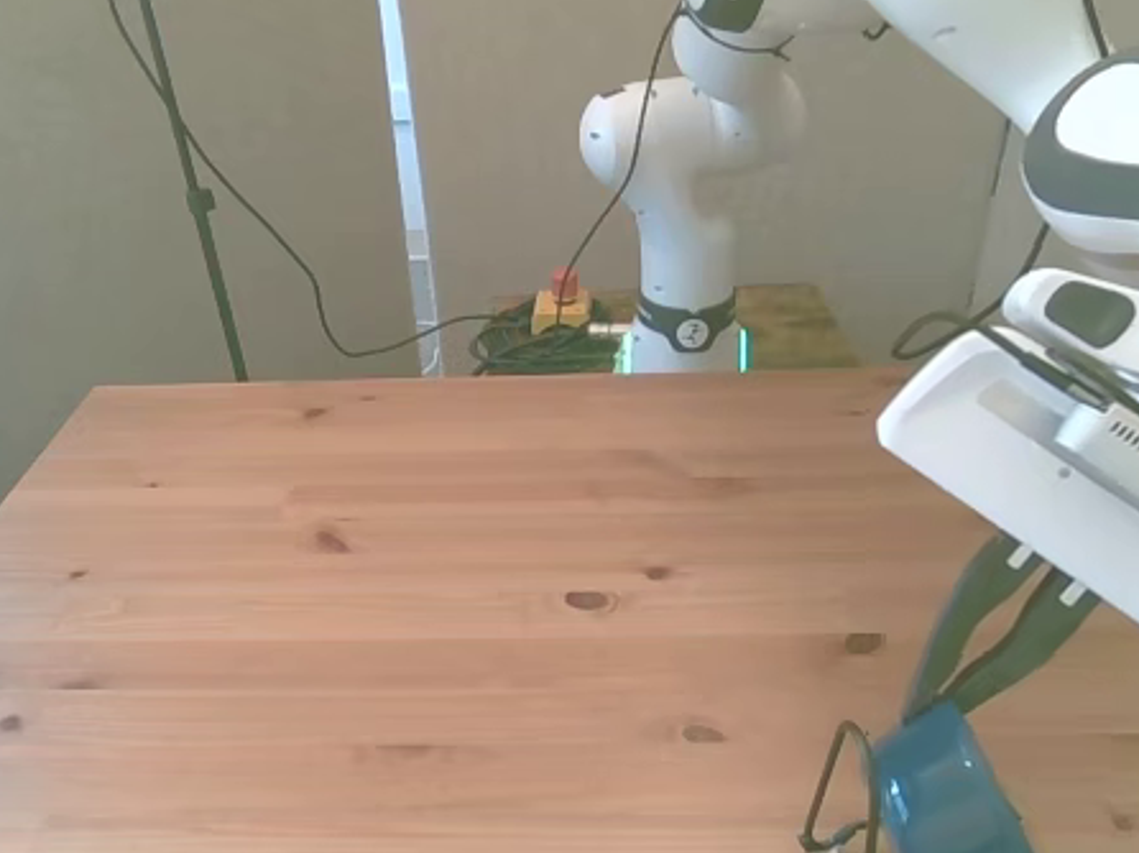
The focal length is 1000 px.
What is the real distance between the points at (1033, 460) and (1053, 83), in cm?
29.3
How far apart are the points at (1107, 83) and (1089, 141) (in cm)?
3.0
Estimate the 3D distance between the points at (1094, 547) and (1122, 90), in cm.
20.3
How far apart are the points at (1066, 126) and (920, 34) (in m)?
0.19
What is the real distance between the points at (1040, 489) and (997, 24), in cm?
31.6
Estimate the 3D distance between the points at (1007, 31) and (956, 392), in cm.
28.4
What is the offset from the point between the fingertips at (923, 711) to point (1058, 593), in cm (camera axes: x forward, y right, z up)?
-3.1, 4.8, 6.0
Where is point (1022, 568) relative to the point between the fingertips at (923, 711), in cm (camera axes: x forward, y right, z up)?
-2.7, 3.4, 7.1
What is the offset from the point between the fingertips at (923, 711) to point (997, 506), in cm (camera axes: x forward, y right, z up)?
-3.2, 2.1, 9.9
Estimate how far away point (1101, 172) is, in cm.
43.6
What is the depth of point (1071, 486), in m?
0.43
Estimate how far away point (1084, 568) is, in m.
0.43
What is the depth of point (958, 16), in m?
0.59
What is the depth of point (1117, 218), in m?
0.44
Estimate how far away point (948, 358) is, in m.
0.44
